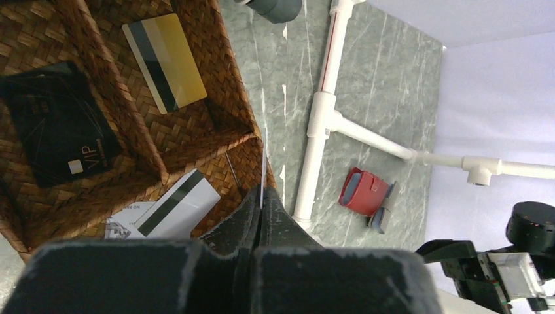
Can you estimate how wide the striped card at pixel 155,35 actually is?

about 5.3cm

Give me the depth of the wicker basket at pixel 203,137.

about 29.8cm

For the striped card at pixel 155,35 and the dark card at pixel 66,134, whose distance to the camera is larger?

the striped card

